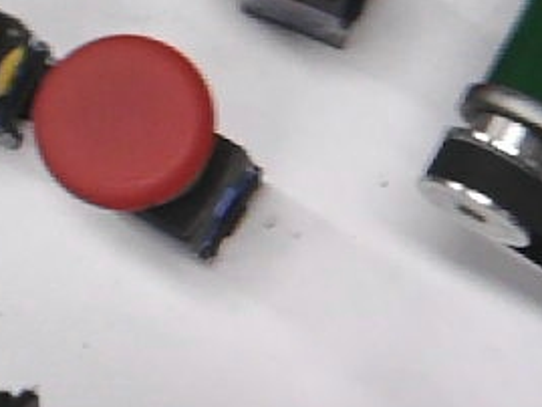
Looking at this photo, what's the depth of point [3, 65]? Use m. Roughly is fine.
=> 0.26
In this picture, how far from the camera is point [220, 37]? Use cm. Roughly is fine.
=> 29
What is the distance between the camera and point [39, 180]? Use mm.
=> 289
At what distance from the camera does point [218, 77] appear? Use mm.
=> 291
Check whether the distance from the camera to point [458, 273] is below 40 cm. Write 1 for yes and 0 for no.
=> 1
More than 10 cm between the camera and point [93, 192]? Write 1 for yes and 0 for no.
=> 1
